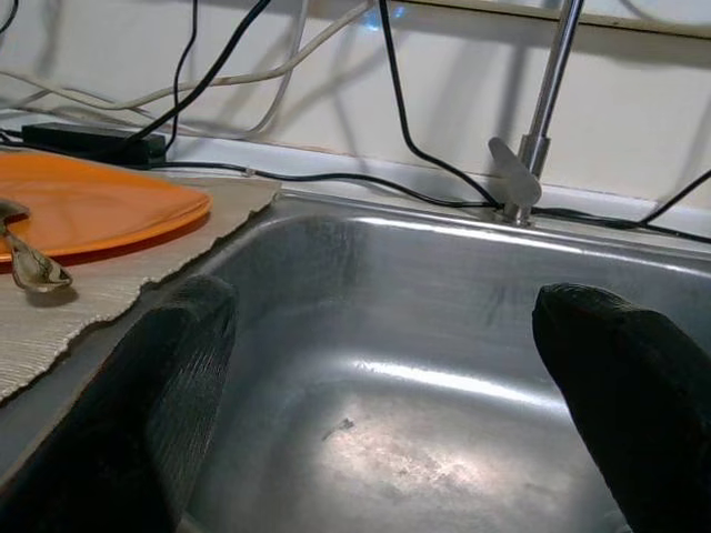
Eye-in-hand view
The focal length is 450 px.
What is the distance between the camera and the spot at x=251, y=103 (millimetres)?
515 mm
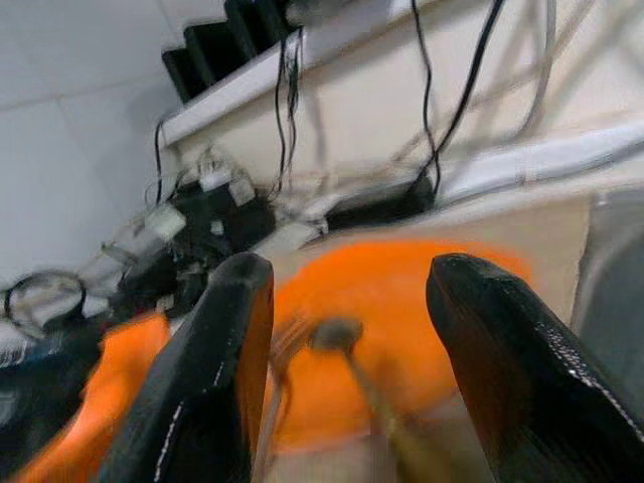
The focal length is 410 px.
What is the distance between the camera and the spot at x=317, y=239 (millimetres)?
495 mm
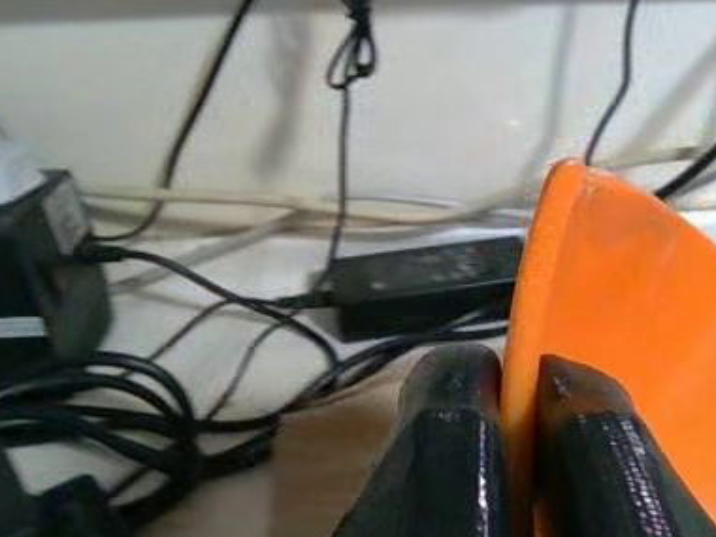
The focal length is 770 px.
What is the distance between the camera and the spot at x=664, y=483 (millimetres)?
65 mm
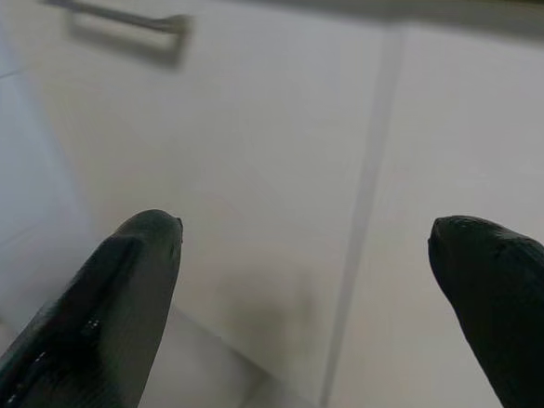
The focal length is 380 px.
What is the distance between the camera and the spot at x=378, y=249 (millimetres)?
346 mm
